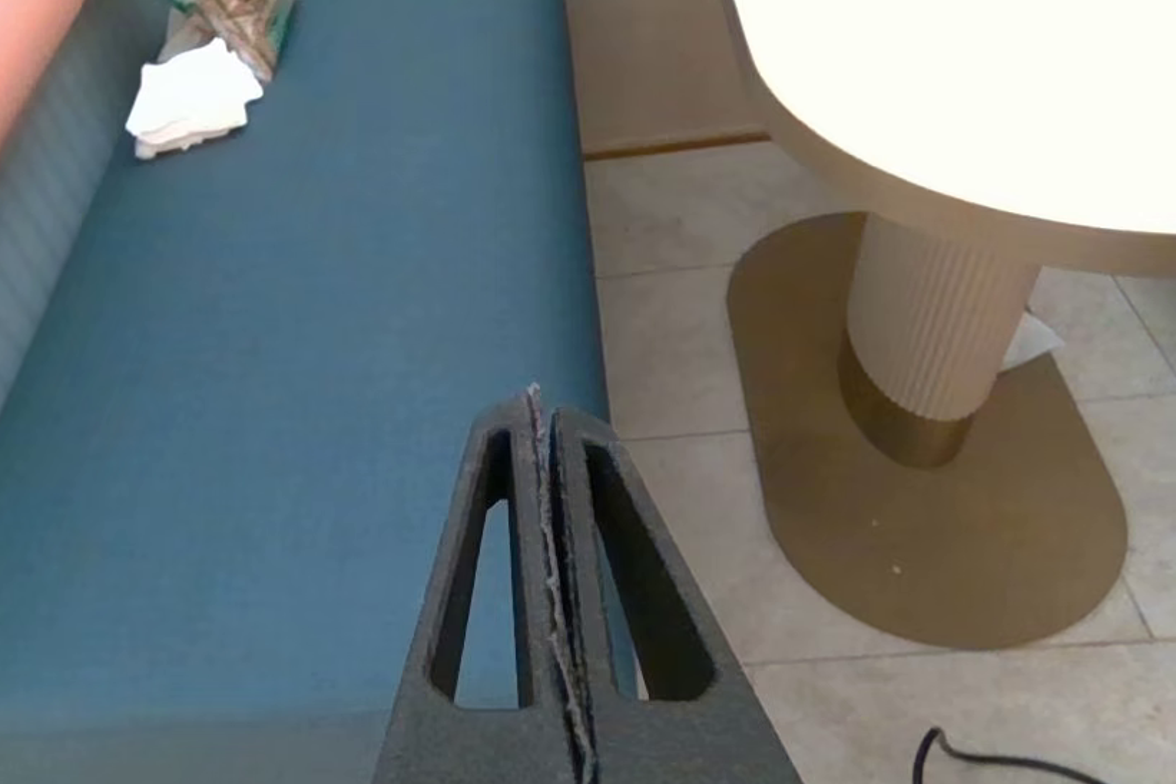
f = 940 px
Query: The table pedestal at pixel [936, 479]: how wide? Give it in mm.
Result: ~413 mm
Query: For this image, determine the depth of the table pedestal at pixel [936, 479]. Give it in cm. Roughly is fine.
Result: ~113 cm
